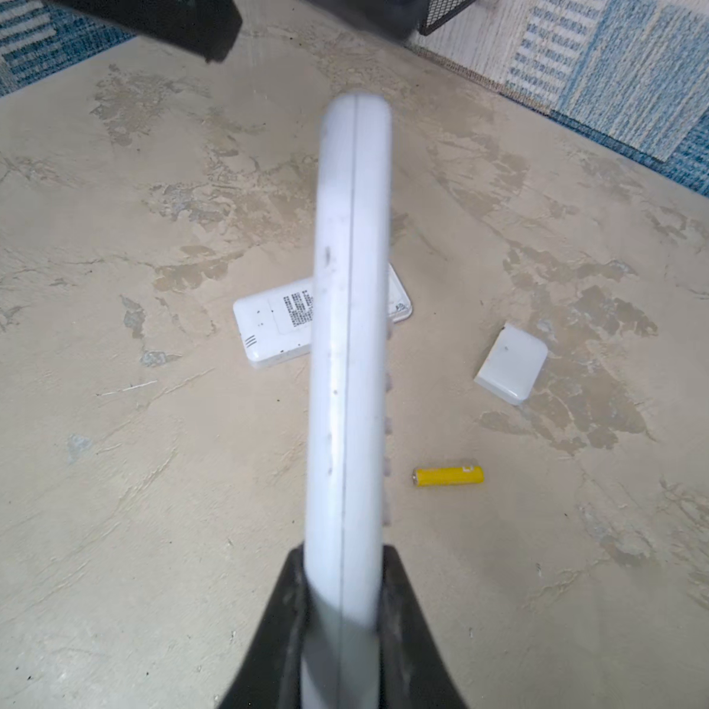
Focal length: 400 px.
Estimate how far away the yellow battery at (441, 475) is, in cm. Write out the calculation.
Physical span: about 4.4 cm
Edge pixels: (413, 478), (483, 473)
Apparent span = sqrt((483 - 413)^2 + (478 - 473)^2) = 70 px
Depth = focal length * physical span / apparent span = 400 * 4.4 / 70 = 25.1 cm
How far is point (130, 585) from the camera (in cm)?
22.3
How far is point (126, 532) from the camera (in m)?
0.235
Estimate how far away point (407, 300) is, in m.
0.310
